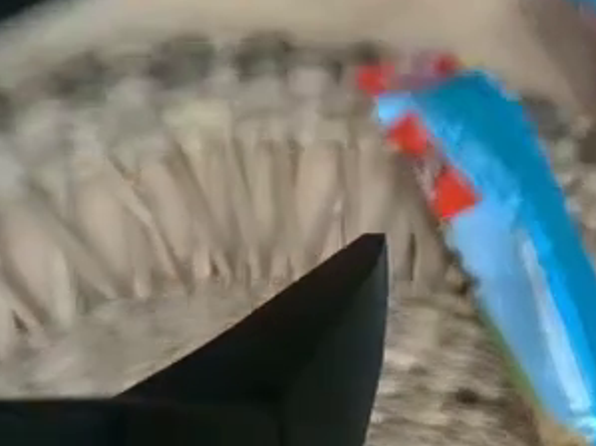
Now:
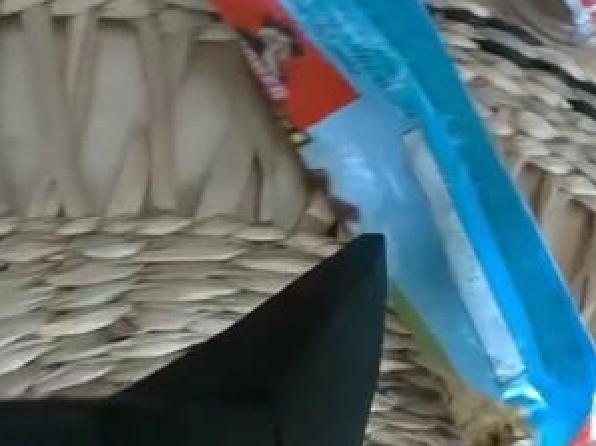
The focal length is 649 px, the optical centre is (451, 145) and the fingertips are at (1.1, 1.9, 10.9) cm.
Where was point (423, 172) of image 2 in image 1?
[526, 255]
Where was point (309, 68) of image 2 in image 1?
[451, 182]
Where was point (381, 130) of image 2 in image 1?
[498, 225]
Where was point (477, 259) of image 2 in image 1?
[561, 319]
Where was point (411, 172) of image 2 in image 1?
[518, 255]
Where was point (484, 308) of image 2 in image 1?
[564, 357]
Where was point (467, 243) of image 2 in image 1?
[553, 310]
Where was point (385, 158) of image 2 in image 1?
[499, 244]
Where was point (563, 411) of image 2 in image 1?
out of view
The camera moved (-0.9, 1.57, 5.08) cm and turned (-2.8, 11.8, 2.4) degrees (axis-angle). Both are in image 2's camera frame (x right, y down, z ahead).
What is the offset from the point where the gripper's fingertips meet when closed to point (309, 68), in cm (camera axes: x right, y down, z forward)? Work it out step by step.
In image 1: (451, 182)
Lens distortion: small
Corrected for the turn = (451, 182) rotated by (2.8, -11.8, -2.4) degrees = (316, 153)
Disparity in y = 153 - 68 = 85 px
Pixels from centre = 153 - 145 = 8 px
Depth = (focal length * move down - pixels from centre * move ahead) / disparity = (649 * 1.57 - 8 * 5.08) / 85 = (1018.93 - 40.64) / 85 = 978.29 / 85 = 11.5 cm
Right of the camera = (x - centre x) * depth / focal length = (309 - 451) * 11.5 / 649 = -2.5 cm
Down from the camera = (y - centre y) * depth / focal length = (68 - 145) * 11.5 / 649 = -1.4 cm
Offset = (right, down, depth) - fingertips = (-2.5, -1.4, 11.5) - (1.1, 1.9, 10.9) = (-3.6, -3.3, 0.6) cm
Between the fingers? no
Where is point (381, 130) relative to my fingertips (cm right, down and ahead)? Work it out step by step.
In image 1: (498, 225)
Lens distortion: small
Corrected for the turn = (498, 225) rotated by (2.8, -11.8, -2.4) degrees = (367, 194)
Disparity in y = 194 - 130 = 64 px
Pixels from centre = 194 - 145 = 49 px
Depth = (focal length * move down - pixels from centre * move ahead) / disparity = (649 * 1.57 - 49 * 5.08) / 64 = (1018.93 - 248.92) / 64 = 770.01 / 64 = 12.0 cm
Right of the camera = (x - centre x) * depth / focal length = (381 - 451) * 12.0 / 649 = -1.3 cm
Down from the camera = (y - centre y) * depth / focal length = (130 - 145) * 12.0 / 649 = -0.3 cm
Offset = (right, down, depth) - fingertips = (-1.3, -0.3, 12.0) - (1.1, 1.9, 10.9) = (-2.4, -2.2, 1.1) cm
Between the fingers? no
